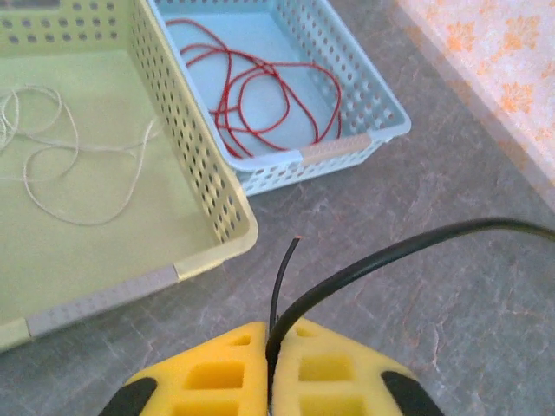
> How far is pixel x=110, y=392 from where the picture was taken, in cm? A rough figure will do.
24
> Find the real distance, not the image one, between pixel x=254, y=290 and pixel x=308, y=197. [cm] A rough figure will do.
12
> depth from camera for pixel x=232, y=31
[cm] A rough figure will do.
45
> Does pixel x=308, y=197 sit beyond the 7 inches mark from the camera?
yes
